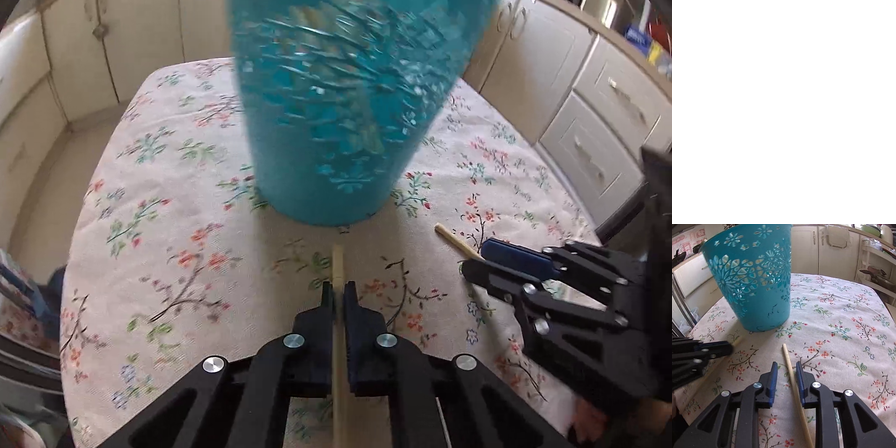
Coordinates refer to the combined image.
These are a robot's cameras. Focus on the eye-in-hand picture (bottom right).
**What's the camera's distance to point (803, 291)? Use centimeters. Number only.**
24.7

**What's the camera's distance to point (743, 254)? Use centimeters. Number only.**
7.5

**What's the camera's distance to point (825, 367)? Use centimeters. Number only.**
12.1

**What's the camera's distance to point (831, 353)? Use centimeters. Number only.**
13.2

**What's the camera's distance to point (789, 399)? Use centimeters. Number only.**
10.2

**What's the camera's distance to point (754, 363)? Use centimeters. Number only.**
13.7

